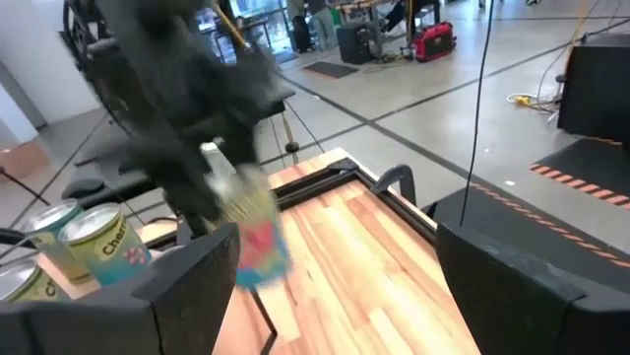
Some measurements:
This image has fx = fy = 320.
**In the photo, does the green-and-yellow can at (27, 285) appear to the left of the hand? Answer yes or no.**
Yes.

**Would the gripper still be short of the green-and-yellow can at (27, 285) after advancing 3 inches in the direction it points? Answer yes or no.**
Yes.

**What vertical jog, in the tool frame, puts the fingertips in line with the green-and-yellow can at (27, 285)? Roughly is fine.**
6 inches down.

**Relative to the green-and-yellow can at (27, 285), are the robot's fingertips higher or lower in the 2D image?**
Higher.

